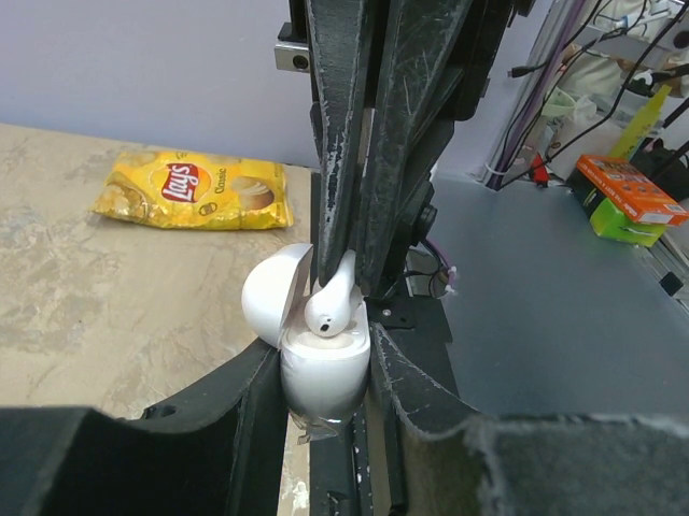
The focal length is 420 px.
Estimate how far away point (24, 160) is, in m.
0.57
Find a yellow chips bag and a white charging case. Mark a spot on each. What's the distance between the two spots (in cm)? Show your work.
Yellow chips bag: at (170, 188), depth ~ 55.9 cm
White charging case: at (324, 370), depth ~ 10.3 cm
Gap in the image plane ~ 26.6 cm
Depth gap = 55.9 - 10.3 = 45.6 cm
Distance = sqrt(gap in the image plane**2 + depth gap**2) = sqrt(26.6**2 + 45.6**2) = 52.8 cm
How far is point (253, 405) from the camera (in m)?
0.08
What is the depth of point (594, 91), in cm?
77.1
